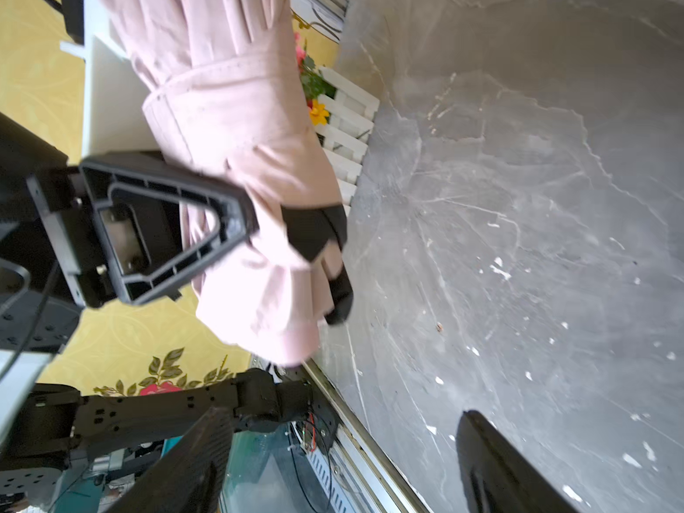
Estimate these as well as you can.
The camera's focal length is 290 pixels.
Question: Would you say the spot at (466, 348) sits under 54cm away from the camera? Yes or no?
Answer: yes

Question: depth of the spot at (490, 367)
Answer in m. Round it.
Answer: ~0.31m

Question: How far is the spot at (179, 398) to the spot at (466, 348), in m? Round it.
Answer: ~0.41m

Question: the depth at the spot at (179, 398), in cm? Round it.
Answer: ~43cm

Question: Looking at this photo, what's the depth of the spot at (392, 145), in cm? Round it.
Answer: ~49cm

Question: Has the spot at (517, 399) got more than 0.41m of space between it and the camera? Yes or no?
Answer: no

